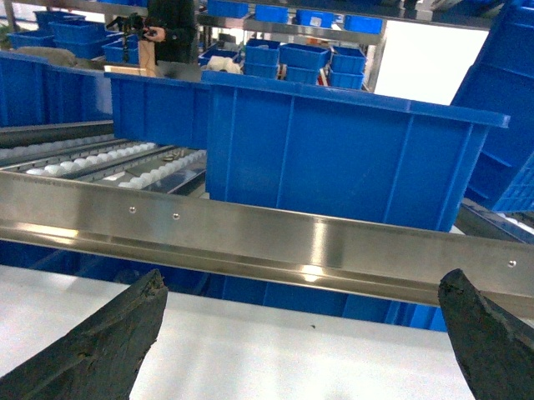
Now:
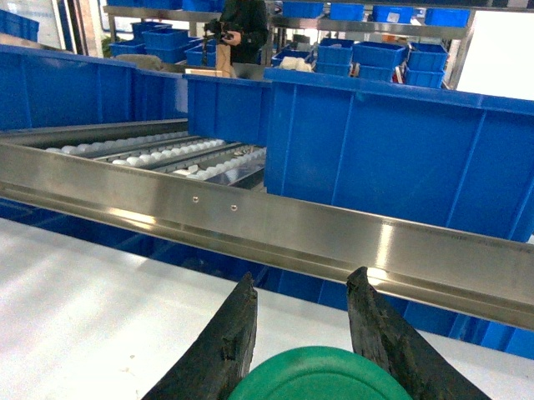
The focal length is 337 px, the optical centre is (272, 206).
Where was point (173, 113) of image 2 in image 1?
[95, 114]
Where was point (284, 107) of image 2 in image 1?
[223, 111]
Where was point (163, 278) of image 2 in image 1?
[99, 298]
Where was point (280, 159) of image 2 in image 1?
[222, 164]
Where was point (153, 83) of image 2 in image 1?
[70, 81]
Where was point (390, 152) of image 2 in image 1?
[330, 154]
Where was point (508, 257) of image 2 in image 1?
[437, 247]
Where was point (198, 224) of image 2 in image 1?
[136, 236]
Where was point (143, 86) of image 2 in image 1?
[57, 84]
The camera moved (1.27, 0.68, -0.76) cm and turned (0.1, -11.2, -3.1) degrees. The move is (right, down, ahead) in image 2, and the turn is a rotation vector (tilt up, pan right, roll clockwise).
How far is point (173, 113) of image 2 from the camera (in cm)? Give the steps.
Same point in image 1: (95, 114)
Lens distortion: small
With the camera's turn undone = (95, 114) rotated by (-0.1, 11.2, 3.1) degrees = (177, 115)
Disparity in x = 177 − 173 = 4 px, too small to triangulate
Depth ≈ 112.6 cm
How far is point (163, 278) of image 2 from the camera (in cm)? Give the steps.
Same point in image 1: (99, 298)
Lens distortion: small
With the camera's turn undone = (99, 298) rotated by (-0.1, 11.2, 3.1) degrees = (171, 285)
Disparity in x = 171 − 163 = 8 px, too small to triangulate
Depth ≈ 53.2 cm
